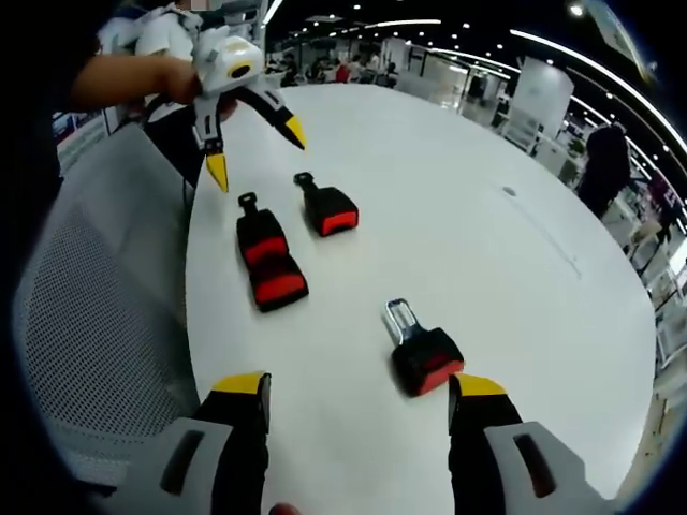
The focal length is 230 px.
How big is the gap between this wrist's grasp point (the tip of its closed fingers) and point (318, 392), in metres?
0.07

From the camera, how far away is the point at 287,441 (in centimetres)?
13.9

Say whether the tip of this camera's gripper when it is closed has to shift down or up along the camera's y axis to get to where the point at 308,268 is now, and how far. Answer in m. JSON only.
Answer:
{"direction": "up", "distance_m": 0.059}

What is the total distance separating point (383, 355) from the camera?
0.19 meters

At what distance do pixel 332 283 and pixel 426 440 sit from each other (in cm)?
18.1

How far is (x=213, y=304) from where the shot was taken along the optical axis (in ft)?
0.69

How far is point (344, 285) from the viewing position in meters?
0.24

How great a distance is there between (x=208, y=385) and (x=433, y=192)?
1.370ft

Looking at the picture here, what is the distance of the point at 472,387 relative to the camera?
7.8 centimetres

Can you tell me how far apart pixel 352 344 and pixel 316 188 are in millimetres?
243

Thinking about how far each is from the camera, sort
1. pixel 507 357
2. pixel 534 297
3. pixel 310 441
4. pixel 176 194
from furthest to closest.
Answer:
pixel 176 194
pixel 534 297
pixel 507 357
pixel 310 441

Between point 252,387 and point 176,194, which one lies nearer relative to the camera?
point 252,387

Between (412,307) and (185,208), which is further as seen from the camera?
(185,208)

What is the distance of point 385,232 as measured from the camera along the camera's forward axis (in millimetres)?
291

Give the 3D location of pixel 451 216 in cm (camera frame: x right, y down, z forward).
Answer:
(15.9, -7.9, 32.8)

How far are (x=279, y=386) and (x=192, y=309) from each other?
129 millimetres

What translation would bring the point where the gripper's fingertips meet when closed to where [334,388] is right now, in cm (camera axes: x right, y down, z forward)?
(-1.7, 4.2, 4.6)

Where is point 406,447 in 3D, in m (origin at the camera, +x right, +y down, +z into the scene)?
(0.046, 0.151, 0.140)

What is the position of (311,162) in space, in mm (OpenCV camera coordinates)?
(-74, -199, 401)

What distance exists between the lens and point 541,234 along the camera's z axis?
13.29 inches

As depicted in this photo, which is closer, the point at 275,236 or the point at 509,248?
the point at 275,236

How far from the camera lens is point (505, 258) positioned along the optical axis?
0.929 ft

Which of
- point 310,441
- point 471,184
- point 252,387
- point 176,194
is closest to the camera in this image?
point 252,387

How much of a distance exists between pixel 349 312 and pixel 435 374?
0.328ft

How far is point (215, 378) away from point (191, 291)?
0.11m

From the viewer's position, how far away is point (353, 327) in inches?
8.20

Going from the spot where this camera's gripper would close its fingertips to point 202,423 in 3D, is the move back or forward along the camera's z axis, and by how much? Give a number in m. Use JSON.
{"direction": "back", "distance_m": 0.073}
